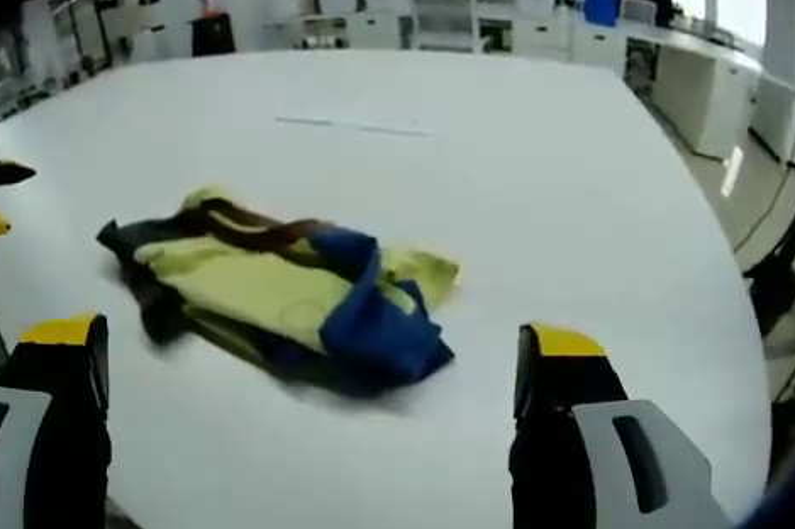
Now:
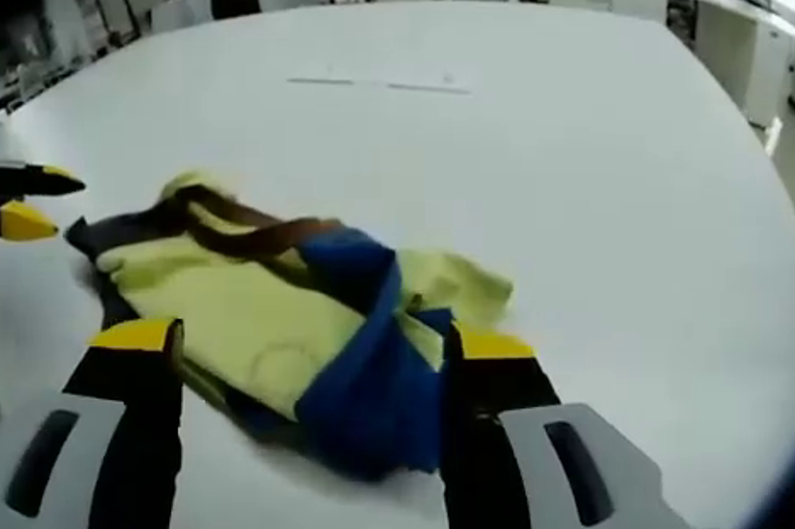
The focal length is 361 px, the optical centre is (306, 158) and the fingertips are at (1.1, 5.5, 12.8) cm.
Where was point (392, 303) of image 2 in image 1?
[375, 275]
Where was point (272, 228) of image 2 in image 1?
[279, 227]
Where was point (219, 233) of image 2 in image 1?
[238, 231]
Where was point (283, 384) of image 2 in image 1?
[305, 323]
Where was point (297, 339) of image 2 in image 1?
[310, 298]
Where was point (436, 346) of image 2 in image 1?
[406, 304]
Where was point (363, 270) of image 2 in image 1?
[355, 253]
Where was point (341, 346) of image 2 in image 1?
[339, 302]
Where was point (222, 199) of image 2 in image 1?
[236, 208]
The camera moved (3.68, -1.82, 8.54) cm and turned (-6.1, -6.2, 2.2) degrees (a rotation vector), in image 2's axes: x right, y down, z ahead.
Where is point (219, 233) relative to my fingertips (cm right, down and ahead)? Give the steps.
In image 1: (238, 231)
Lens distortion: small
Corrected for the turn = (238, 231) rotated by (6.1, 6.2, -2.2) degrees = (281, 193)
Shift in x = 281 - 219 = 62 px
Pixels from centre = 281 - 306 = -25 px
Depth = (focal length · move right - pixels from centre · move ahead) / shift = (361 · 3.68 - (-25) · 8.54) / 62 = (1328.48 - (-213.5)) / 62 = 1541.98 / 62 = 24.9 cm
Right of the camera ≈ -6.2 cm
Down from the camera ≈ 5.3 cm
From the fingertips = (right, down, depth) - fingertips = (-6.2, 5.3, 24.9) - (1.1, 5.5, 12.8) = (-7.3, -0.2, 12.1) cm
Would the fingertips close on that exact spot? no
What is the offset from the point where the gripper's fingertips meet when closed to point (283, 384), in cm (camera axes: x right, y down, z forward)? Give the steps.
In image 1: (305, 323)
Lens distortion: too large to triangulate
Depth by eye ≈ 14.1 cm
Right of the camera ≈ -1.0 cm
Down from the camera ≈ 10.3 cm
From the fingertips = (right, down, depth) - fingertips = (-1.0, 10.3, 14.1) - (1.1, 5.5, 12.8) = (-2.1, 4.8, 1.3) cm
Would the fingertips close on that exact spot? no
